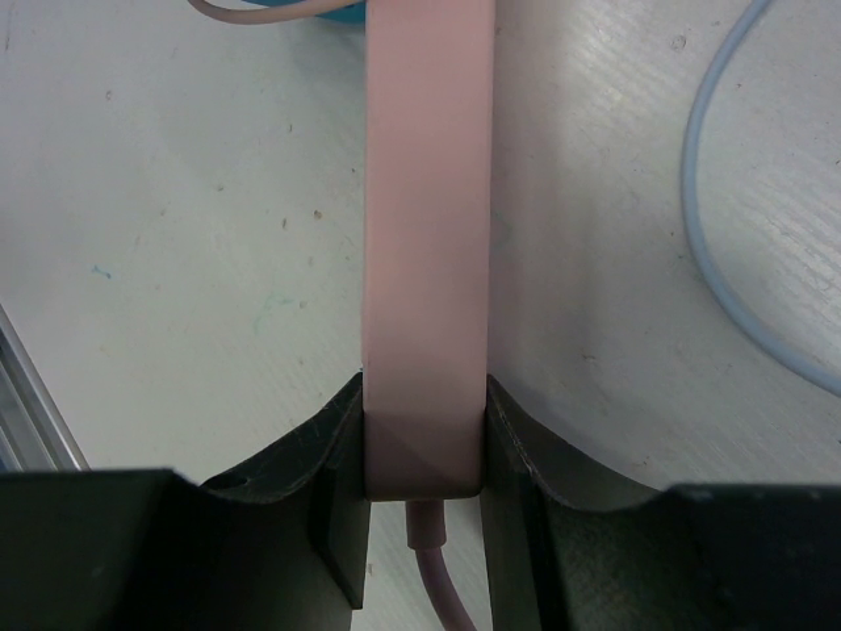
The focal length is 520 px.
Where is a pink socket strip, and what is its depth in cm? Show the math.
Position in the image: (430, 46)
Edge pixels: (365, 249), (487, 251)
Size in the image = √((487 − 365)² + (251 − 249)²) = 122 px
True size ≈ 2.6 cm
Depth = focal length × true size ÷ size in the image = 520 × 2.6 ÷ 122 = 11.1 cm
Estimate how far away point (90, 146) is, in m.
0.239
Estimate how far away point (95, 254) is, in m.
0.243
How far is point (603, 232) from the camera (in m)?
0.134
